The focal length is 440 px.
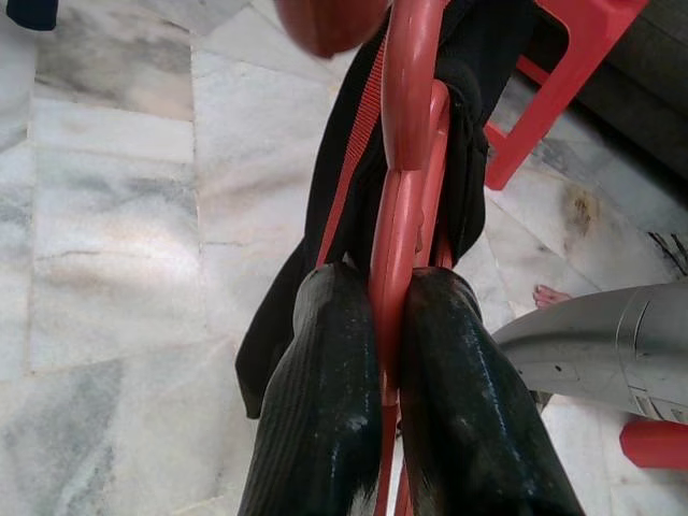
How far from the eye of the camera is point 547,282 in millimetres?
1065

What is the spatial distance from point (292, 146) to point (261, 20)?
1.349 ft

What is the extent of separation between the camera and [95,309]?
741mm

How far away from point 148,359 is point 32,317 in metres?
0.198

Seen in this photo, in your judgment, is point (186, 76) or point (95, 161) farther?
point (186, 76)

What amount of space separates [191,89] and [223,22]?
0.822 ft

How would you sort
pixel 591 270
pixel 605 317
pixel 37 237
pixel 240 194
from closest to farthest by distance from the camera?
1. pixel 605 317
2. pixel 37 237
3. pixel 240 194
4. pixel 591 270

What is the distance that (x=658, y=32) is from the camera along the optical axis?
40.82 inches

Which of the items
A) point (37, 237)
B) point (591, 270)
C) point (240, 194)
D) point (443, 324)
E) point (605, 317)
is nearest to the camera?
point (443, 324)

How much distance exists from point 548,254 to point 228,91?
2.869 ft

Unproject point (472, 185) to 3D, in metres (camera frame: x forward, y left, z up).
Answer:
(0.134, -0.038, 0.022)

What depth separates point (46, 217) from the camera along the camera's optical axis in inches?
30.97

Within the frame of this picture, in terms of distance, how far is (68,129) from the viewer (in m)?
0.870

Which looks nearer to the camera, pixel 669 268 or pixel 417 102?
pixel 417 102

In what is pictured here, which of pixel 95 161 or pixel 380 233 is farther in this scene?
pixel 95 161

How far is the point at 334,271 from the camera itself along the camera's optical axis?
0.079m

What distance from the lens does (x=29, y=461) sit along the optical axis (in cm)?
63.1

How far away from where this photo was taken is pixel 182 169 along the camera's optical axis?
2.949 ft

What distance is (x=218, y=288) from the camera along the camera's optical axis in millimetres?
815

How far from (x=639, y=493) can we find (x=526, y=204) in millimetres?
697

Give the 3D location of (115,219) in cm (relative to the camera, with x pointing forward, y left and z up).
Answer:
(81.7, 43.8, 7.2)

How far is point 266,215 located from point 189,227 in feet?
0.499

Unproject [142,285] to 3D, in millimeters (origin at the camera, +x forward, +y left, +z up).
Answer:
(780, 369, -49)
